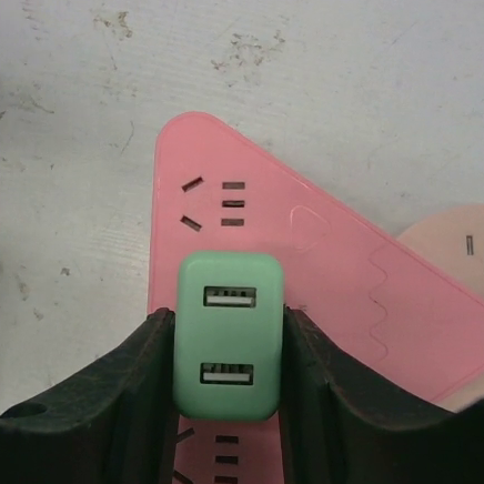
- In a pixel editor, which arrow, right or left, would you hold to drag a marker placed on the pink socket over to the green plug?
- left
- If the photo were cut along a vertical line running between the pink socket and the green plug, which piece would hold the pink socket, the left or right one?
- right
